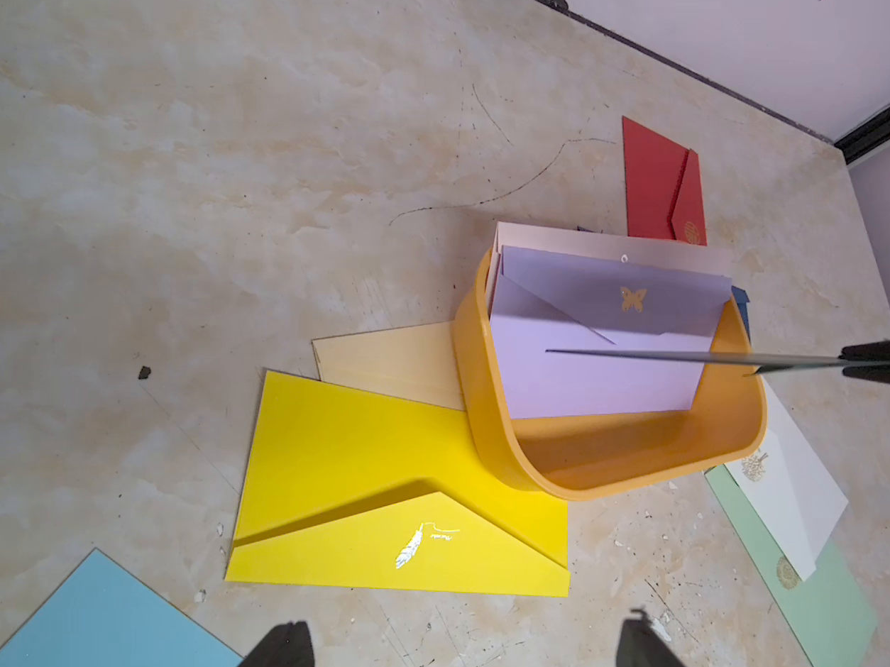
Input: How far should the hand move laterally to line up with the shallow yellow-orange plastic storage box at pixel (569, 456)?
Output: 8.7 cm right
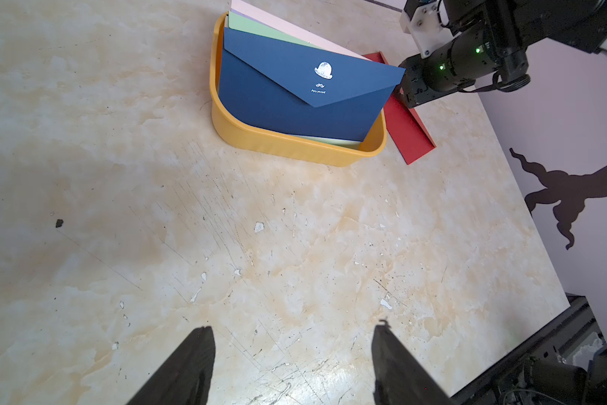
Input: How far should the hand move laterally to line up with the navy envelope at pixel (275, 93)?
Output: 1.3 cm left
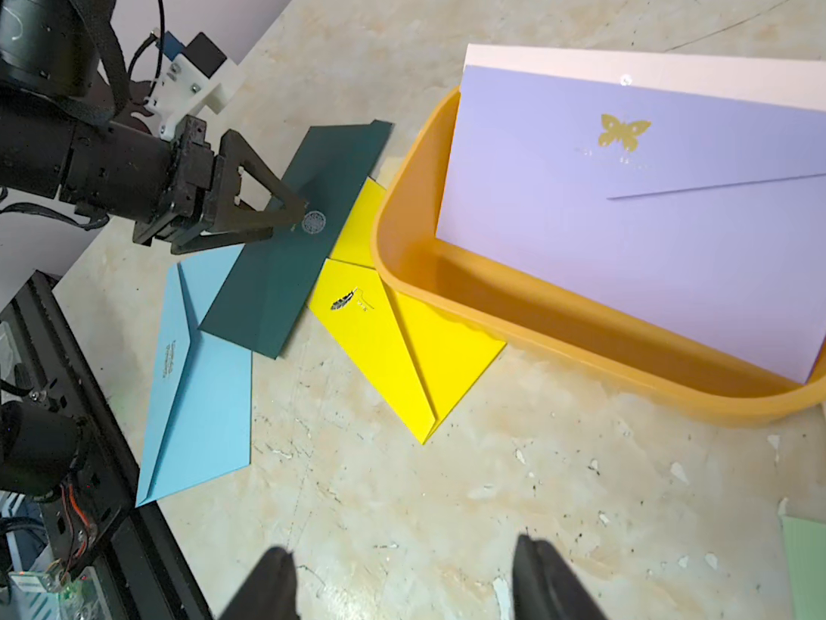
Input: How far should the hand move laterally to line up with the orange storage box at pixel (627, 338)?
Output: 12.2 cm right
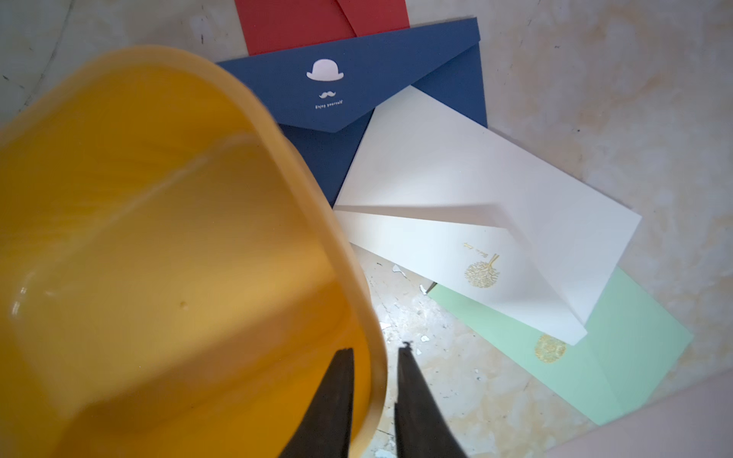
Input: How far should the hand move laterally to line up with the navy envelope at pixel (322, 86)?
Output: 3.1 cm left
